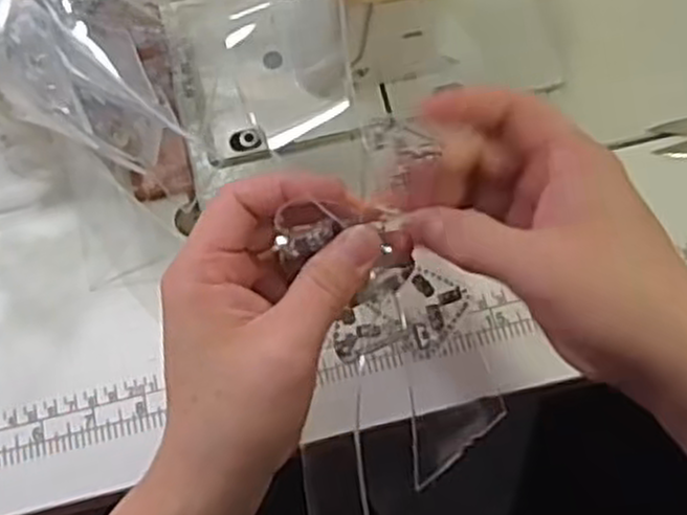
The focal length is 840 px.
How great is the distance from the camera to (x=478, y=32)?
0.468 m

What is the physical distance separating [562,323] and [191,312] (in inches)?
5.15

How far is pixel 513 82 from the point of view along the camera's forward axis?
0.465 meters

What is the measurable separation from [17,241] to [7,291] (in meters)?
0.028

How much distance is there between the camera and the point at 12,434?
1.367ft

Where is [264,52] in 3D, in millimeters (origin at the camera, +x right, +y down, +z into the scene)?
(-44, -114, 459)

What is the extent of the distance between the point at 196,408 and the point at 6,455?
0.165 meters

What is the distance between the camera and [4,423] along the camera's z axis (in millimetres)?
418

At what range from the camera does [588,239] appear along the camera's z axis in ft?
0.939

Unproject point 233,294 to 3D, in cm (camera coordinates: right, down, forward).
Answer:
(-4.0, 1.3, 30.7)

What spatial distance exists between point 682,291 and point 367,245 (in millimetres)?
109

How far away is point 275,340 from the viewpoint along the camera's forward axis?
0.298 metres

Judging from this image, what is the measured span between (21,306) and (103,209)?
0.065 metres

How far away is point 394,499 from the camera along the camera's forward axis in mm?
633

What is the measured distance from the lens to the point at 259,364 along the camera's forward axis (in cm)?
29.5

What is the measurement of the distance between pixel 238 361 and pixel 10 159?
243mm

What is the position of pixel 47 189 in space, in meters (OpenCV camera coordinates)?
(-0.164, -0.038, 0.459)

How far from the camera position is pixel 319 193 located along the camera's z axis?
30.7cm
